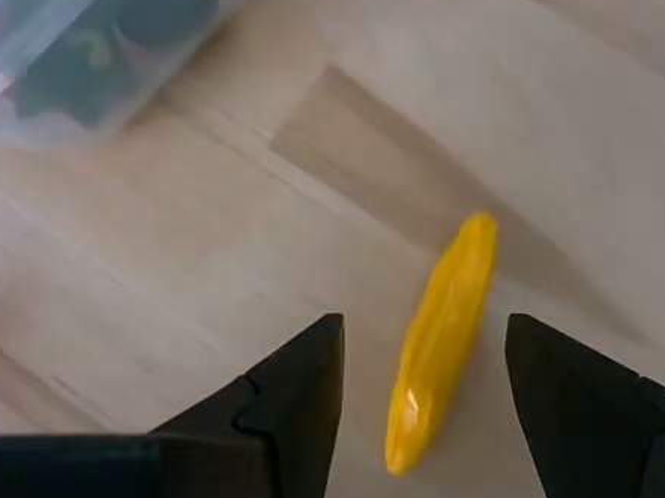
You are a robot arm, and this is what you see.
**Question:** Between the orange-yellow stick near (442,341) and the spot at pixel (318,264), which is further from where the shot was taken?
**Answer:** spot at pixel (318,264)

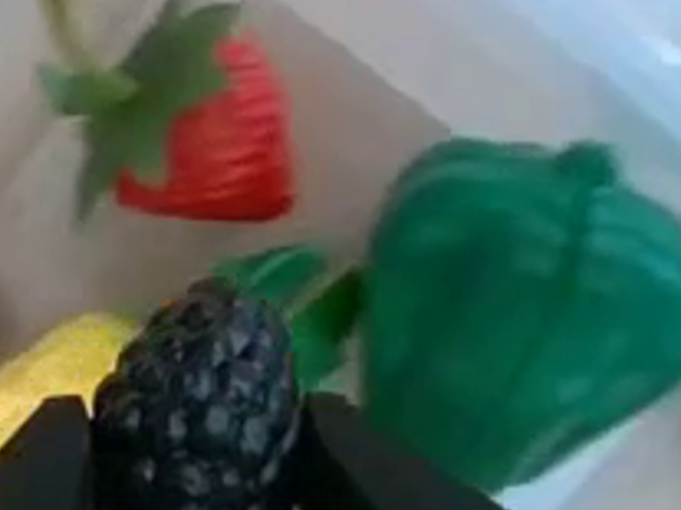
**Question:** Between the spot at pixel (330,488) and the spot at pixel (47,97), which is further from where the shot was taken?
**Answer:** spot at pixel (47,97)

